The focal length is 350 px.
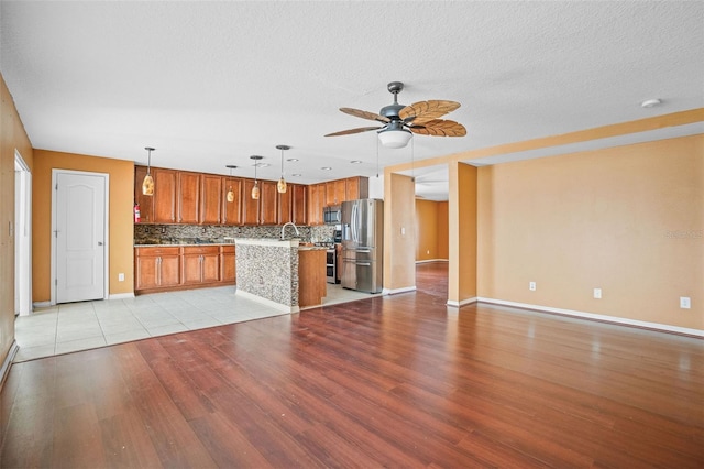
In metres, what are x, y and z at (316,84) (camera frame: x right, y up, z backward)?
(-0.30, 1.24, -2.87)

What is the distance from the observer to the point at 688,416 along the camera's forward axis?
2182 mm

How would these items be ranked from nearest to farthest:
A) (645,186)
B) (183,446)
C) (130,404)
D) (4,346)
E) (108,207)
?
(183,446) < (130,404) < (4,346) < (645,186) < (108,207)

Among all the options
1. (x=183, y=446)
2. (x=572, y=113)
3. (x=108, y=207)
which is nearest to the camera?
(x=183, y=446)

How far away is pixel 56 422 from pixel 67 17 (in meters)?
2.38

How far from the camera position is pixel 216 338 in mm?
3717

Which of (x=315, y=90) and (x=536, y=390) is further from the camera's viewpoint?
(x=315, y=90)

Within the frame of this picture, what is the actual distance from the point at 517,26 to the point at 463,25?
0.32m

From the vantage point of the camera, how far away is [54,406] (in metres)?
2.28

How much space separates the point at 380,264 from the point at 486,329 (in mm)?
2737

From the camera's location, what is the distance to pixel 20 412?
2205mm

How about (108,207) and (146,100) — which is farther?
(108,207)

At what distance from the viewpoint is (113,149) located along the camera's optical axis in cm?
509

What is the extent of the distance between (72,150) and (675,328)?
8.32 metres

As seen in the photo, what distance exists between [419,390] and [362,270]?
13.4 feet

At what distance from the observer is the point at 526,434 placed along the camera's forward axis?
6.55 ft

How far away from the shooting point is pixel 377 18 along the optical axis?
1984 millimetres

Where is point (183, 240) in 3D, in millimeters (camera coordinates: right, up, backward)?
(-3496, -125, -7176)

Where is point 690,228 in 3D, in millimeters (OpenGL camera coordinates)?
(3838, 69, -3932)

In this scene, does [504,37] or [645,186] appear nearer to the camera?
[504,37]

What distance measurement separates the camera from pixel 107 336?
3754mm

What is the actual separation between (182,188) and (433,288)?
538 cm

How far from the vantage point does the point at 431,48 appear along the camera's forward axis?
2295mm
